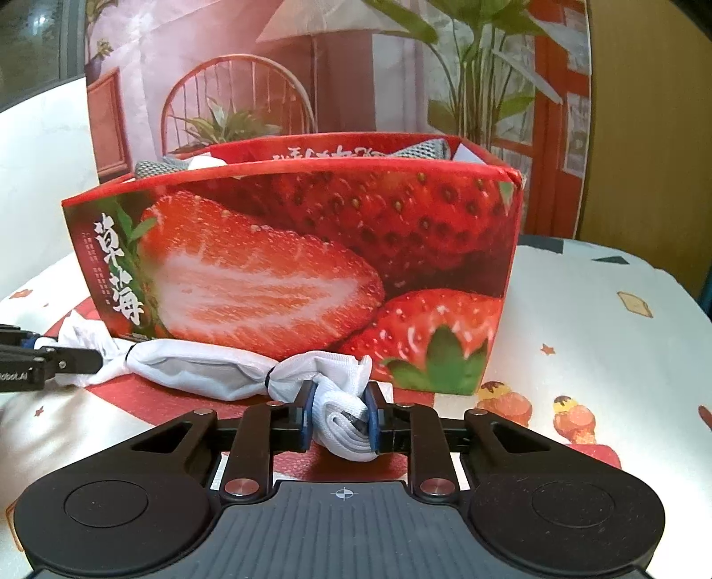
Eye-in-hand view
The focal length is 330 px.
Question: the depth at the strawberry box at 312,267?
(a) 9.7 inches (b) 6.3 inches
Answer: (b)

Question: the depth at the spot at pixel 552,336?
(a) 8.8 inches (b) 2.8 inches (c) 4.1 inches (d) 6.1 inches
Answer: (a)

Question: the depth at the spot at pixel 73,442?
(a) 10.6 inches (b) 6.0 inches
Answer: (b)

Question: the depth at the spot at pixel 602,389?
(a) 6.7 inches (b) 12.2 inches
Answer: (a)

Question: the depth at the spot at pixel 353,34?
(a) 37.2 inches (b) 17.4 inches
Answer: (b)

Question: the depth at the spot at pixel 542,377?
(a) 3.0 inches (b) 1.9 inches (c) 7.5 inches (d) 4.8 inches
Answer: (c)

